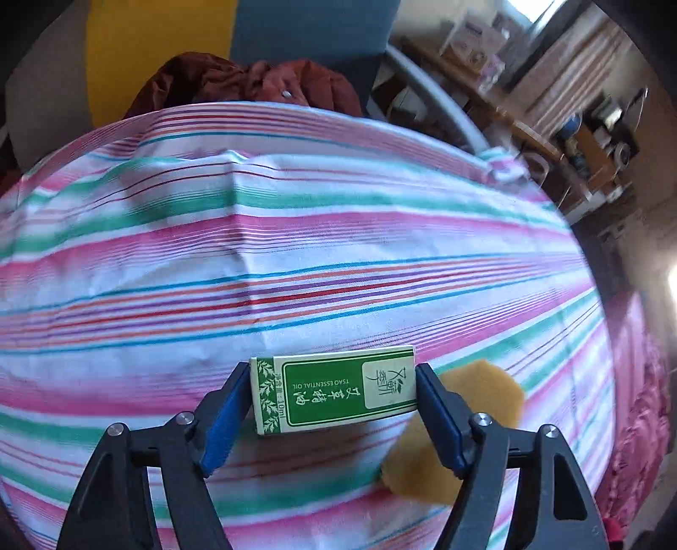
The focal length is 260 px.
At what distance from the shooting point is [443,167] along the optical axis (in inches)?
9.32

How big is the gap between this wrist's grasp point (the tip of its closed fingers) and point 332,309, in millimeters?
32

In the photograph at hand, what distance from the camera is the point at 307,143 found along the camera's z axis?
0.184 meters

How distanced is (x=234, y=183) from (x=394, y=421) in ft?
0.572

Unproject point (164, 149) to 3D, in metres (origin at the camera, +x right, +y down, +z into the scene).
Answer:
(-0.124, -0.108, 0.140)

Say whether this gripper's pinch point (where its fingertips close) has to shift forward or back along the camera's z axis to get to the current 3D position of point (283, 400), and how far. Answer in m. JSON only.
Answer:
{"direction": "back", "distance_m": 0.036}

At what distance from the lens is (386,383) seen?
107 mm

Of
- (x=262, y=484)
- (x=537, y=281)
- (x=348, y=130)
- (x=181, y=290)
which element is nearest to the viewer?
(x=262, y=484)

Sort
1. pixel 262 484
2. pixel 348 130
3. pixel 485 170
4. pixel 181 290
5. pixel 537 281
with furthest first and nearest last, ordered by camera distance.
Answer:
pixel 485 170
pixel 537 281
pixel 348 130
pixel 181 290
pixel 262 484

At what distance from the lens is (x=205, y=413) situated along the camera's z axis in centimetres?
7.5

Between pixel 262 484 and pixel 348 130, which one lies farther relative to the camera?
pixel 348 130

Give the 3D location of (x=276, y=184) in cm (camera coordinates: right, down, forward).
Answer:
(-3.8, -7.4, 16.1)

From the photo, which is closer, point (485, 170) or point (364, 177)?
point (364, 177)

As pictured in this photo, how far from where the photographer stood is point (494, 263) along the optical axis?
0.208m

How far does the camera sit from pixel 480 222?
0.222 metres

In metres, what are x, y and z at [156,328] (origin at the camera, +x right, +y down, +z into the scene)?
(-0.095, 0.018, 0.116)

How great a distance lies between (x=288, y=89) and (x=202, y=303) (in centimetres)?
26.0

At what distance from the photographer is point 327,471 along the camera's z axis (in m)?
0.118

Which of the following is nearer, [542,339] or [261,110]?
[261,110]

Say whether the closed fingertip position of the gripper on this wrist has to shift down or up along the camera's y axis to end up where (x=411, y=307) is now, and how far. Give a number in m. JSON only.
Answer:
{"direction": "up", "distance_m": 0.026}

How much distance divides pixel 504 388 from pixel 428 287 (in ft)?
0.293

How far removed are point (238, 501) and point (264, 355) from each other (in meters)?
0.085

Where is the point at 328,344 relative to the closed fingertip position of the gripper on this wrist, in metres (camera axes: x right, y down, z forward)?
(-0.002, -0.007, 0.011)

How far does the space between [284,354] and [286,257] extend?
0.185ft

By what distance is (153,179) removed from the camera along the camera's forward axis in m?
0.131

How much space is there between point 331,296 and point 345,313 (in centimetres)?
1.3

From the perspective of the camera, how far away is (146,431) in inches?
2.49
